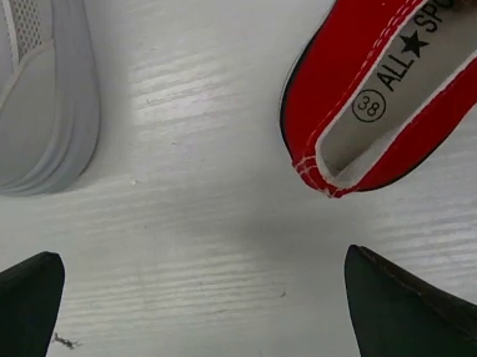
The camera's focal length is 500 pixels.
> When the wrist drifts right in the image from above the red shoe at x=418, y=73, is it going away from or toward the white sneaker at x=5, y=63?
away from
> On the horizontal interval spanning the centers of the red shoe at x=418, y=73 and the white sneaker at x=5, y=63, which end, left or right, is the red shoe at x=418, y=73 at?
right
